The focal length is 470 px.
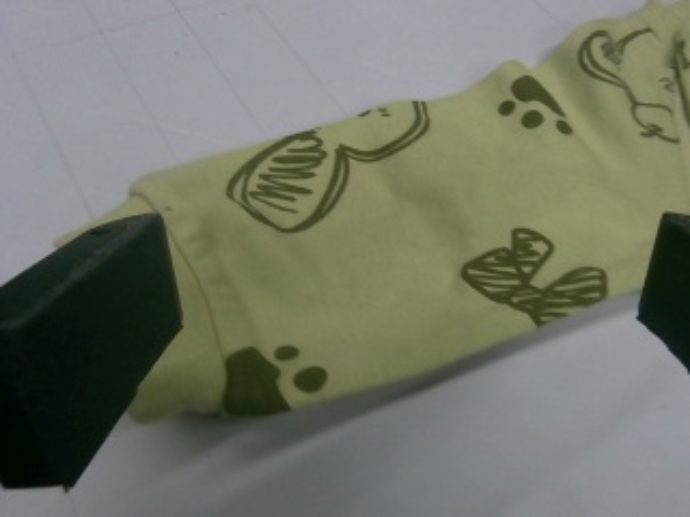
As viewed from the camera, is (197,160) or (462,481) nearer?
(462,481)

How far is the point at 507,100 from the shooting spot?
173 mm

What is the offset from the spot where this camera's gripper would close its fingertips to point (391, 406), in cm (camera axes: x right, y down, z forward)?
(-0.2, 4.4, 1.8)

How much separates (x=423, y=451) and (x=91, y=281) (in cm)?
8.9

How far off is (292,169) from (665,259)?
0.110 meters

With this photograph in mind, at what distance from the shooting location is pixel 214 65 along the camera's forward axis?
181 millimetres

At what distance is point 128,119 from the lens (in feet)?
0.545

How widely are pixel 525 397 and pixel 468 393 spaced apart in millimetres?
16

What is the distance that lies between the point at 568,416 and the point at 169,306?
107mm

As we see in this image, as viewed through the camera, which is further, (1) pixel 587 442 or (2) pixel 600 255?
(2) pixel 600 255

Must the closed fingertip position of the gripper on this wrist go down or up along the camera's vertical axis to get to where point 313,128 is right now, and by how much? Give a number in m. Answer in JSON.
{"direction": "up", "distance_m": 0.042}

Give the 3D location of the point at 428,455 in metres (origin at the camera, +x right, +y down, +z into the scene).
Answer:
(0.021, 0.051, 0.119)

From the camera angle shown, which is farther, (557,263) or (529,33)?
(529,33)

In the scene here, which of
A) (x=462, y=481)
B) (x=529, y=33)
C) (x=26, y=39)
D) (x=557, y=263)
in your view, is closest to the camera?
(x=462, y=481)

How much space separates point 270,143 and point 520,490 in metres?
0.126

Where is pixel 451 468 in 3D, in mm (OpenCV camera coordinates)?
(27, 54, 117)

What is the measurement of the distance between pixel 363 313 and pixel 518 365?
4.7 centimetres

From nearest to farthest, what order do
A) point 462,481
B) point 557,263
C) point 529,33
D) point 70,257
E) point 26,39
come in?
point 70,257
point 462,481
point 557,263
point 26,39
point 529,33

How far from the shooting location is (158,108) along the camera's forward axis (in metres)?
0.170

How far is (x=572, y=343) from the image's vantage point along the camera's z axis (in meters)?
0.135

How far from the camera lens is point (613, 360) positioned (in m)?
0.133

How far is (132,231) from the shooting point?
0.251ft

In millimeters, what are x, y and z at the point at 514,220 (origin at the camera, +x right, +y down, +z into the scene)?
(56, -12, 149)

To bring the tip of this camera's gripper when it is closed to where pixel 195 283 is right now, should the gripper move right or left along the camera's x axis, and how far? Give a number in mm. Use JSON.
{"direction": "left", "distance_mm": 53}

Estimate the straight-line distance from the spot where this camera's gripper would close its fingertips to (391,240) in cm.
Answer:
4.1

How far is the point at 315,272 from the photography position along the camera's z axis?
0.141m

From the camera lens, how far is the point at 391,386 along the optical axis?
4.99 inches
